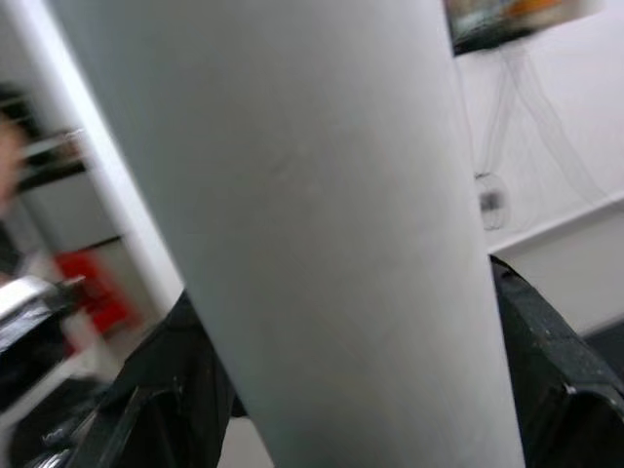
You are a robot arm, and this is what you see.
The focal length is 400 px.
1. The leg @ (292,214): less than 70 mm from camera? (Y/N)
Y
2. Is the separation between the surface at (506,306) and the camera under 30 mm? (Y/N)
N
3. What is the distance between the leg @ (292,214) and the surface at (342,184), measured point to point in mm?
approx. 7 mm
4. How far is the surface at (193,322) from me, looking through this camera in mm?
approx. 73 mm
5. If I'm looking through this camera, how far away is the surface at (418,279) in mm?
approx. 52 mm
